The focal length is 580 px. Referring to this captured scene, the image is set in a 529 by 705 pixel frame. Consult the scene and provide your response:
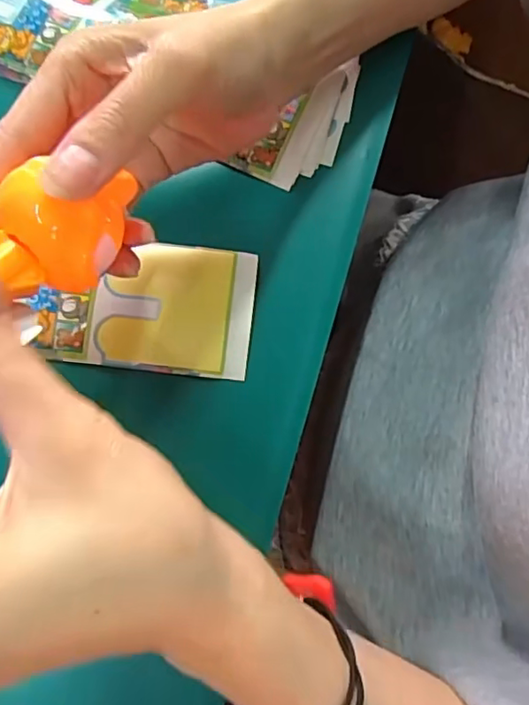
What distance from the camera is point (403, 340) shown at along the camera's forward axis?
1.229ft

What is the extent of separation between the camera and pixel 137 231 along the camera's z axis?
8.64 inches

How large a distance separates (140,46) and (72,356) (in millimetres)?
137

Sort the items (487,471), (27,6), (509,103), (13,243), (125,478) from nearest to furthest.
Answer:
(125,478)
(13,243)
(487,471)
(27,6)
(509,103)

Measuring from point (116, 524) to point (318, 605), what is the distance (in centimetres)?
11.2

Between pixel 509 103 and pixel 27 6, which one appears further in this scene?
pixel 509 103

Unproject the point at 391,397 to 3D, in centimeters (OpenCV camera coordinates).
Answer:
(7.7, 2.6, 35.5)

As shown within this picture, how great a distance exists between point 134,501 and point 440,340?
0.245 m

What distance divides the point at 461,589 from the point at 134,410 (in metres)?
0.197

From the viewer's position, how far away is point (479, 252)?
1.223ft

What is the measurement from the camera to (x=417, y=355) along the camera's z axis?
1.184 feet

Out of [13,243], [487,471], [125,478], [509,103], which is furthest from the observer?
[509,103]

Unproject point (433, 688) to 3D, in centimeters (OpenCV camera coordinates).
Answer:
(7.0, 13.9, 25.6)

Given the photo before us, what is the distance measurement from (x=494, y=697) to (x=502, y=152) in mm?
704

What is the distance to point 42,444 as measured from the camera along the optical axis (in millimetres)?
161

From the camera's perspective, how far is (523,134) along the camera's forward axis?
2.406 ft

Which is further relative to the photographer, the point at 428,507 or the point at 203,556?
the point at 428,507

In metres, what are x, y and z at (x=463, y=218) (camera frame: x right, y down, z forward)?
(0.143, -0.097, 0.411)

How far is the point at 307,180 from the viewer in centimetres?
29.5

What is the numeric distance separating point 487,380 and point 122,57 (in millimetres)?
214

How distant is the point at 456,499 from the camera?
0.312 m

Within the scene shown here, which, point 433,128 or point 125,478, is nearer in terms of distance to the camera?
point 125,478

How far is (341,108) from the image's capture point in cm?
30.1
